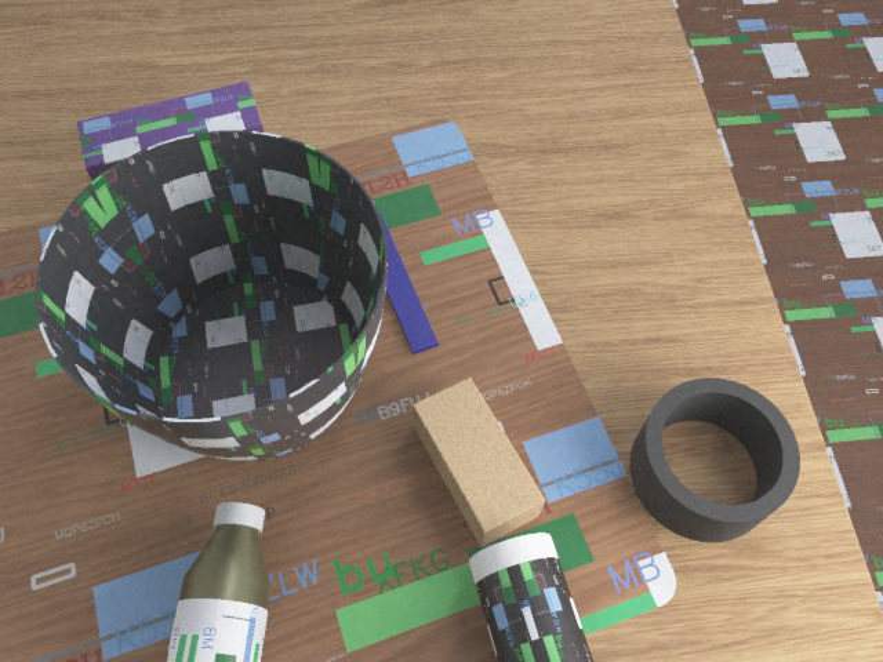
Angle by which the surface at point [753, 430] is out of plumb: 0°
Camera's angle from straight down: 29°
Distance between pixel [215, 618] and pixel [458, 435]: 0.182 metres
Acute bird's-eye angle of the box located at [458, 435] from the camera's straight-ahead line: 29°
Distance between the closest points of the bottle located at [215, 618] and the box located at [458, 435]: 0.114 metres
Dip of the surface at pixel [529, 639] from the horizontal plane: 20°
